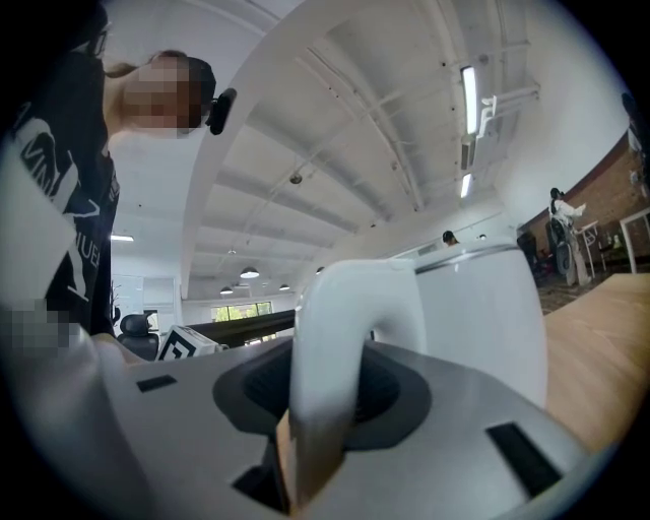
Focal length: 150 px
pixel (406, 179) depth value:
346 centimeters
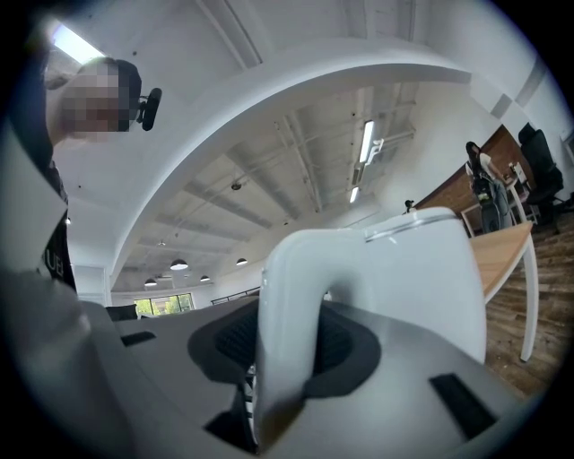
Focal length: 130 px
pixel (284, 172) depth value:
384 centimeters
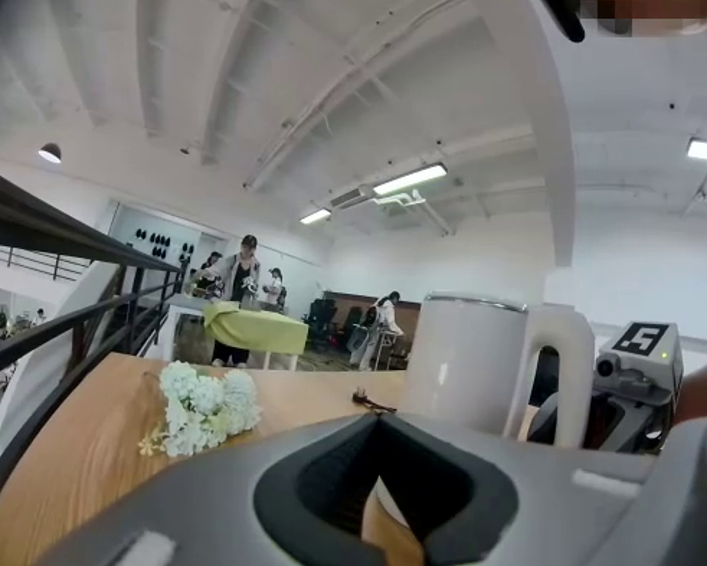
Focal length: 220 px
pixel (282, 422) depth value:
37 centimeters
